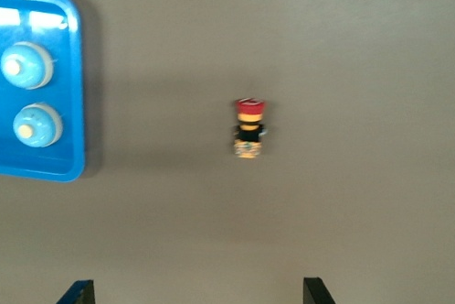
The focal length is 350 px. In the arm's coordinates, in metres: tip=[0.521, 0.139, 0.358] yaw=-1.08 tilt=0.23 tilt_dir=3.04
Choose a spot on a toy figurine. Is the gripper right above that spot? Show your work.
Toy figurine: at (248, 129)
Spot straight below the gripper: (243, 126)
Gap right in the picture ~ 0.008 m
Gap up in the picture ~ -0.003 m
Picture right, in the arm's axes = (cos(yaw), sin(yaw)) = (cos(-1.08), sin(-1.08)) = (0.471, -0.882)
Picture up, in the arm's axes = (-sin(yaw), cos(yaw)) = (0.882, 0.471)
Move = gap right * picture right + gap up * picture up = 0.008 * (0.471, -0.882) + (-0.003) * (0.882, 0.471) = (0.001, -0.008) m
New position = tip + move = (0.521, 0.139) + (0.001, -0.008) = (0.522, 0.131) m
Distance to move = sqrt(0.001**2 + (-0.008)**2) = 0.008 m
Lined up (within 0.02 m)? 0.008 < 0.02, so yes
